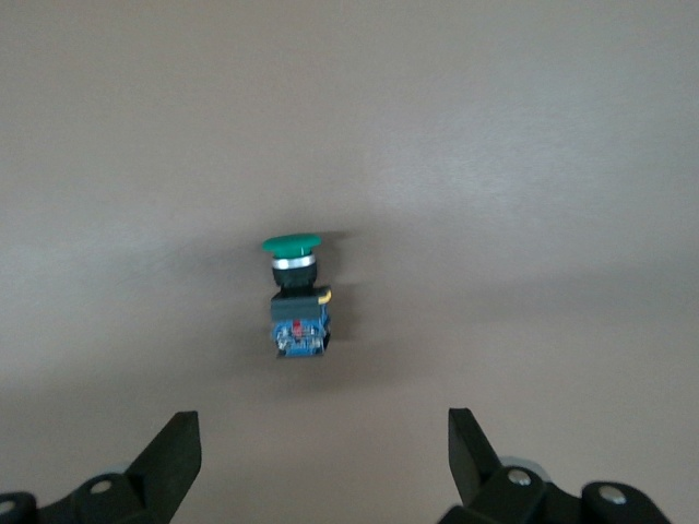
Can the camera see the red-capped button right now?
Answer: no
how far away is the button from the camera in this shot
(Unit: cm)
Answer: about 28.5cm
